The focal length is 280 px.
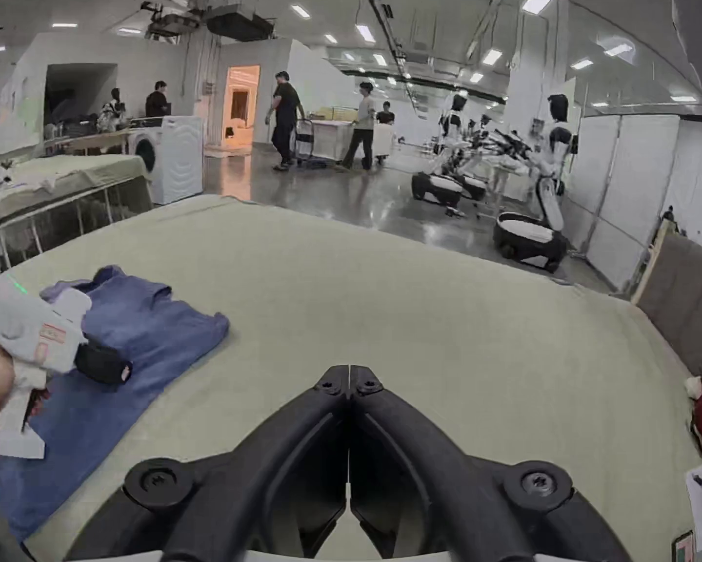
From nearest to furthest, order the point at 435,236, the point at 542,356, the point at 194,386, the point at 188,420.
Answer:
the point at 188,420
the point at 194,386
the point at 542,356
the point at 435,236

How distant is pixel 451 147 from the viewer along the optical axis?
3178mm

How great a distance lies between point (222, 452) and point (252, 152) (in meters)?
6.905

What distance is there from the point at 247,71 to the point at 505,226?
7574mm

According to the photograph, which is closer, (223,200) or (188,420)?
(188,420)

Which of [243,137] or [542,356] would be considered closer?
[542,356]

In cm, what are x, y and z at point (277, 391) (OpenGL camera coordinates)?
(-10.4, -16.0, -37.0)

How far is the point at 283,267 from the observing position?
0.681 m

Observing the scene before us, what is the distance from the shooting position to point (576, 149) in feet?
5.490

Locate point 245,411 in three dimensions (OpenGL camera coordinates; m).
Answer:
(-0.140, -0.177, -0.331)

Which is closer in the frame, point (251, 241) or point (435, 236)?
point (251, 241)

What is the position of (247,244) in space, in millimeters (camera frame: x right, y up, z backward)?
(-300, 102, -762)

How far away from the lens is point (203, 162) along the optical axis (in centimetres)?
253.1

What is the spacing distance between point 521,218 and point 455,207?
4.485 feet

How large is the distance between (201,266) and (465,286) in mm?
694

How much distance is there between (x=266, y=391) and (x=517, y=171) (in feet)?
12.403

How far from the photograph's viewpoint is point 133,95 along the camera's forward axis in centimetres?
428.3

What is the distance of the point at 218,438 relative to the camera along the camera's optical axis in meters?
0.287

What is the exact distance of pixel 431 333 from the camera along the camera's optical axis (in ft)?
1.757

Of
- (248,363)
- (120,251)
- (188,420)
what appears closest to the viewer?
(188,420)

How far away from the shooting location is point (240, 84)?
5963mm

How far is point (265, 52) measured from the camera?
524.5cm

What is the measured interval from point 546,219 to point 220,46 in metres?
8.729
